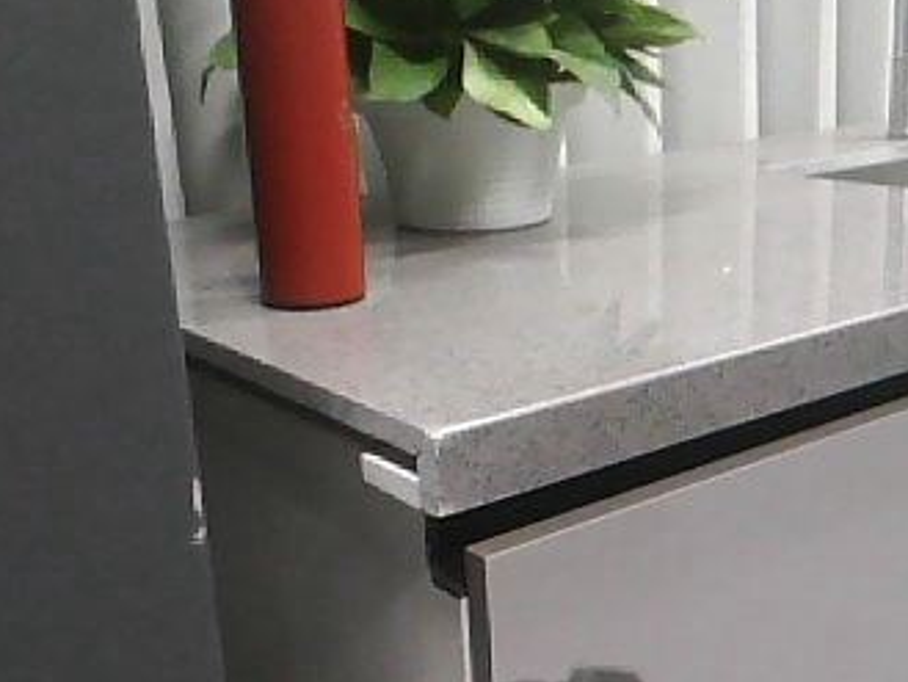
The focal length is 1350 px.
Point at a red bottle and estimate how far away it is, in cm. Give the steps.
Pixel: (288, 1)
Opposite edges: (243, 116), (350, 105)
Span in the image = √((350 − 243)² + (116 − 105)²) = 108 px
True span ≈ 6.3 cm
Depth = focal length × true span ÷ span in the image = 1350 × 6.3 ÷ 108 = 78.8 cm
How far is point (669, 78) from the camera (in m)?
1.466
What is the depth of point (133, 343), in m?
0.481
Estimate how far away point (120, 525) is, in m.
0.494
